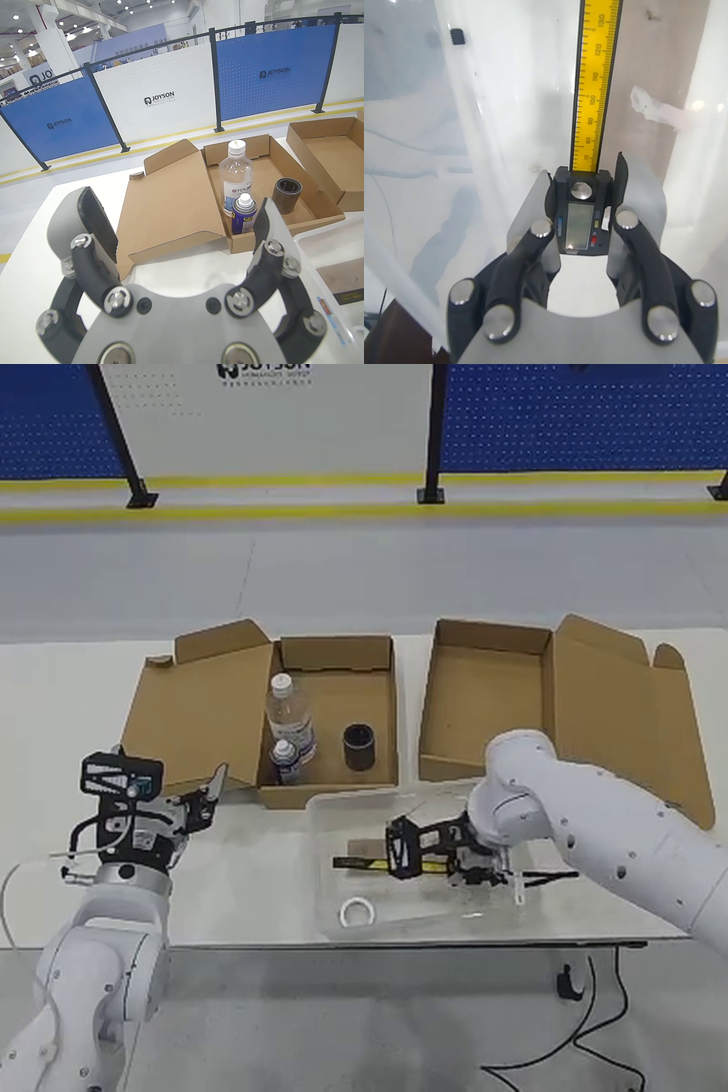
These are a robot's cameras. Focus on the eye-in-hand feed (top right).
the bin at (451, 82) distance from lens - 6 inches
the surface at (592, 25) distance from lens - 3 inches
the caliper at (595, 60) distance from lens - 3 inches
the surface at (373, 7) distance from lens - 5 inches
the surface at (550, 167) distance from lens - 7 inches
